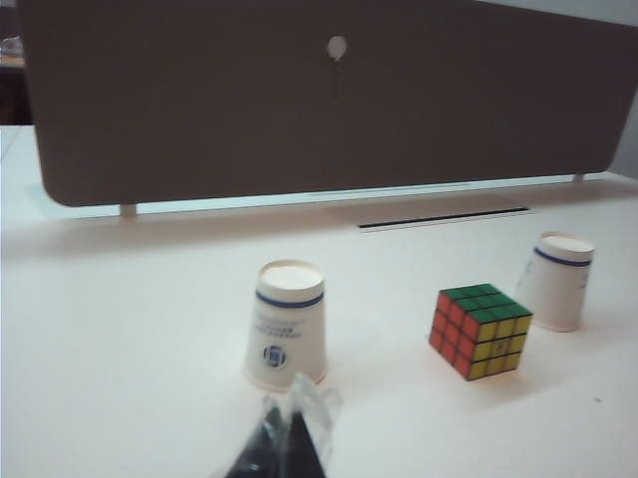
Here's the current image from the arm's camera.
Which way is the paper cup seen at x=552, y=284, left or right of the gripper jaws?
Right.
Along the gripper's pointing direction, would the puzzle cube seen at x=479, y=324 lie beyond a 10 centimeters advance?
Yep.
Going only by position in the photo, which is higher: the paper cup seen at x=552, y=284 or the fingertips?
The paper cup seen at x=552, y=284.
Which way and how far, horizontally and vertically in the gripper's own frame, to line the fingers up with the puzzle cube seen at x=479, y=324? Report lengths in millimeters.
129 millimeters to the right / 155 millimeters down.
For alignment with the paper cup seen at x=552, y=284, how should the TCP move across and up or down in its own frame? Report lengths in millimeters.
232 millimeters to the right / 180 millimeters down.
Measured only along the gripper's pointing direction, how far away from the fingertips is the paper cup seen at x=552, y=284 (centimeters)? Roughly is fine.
Around 32 centimeters.
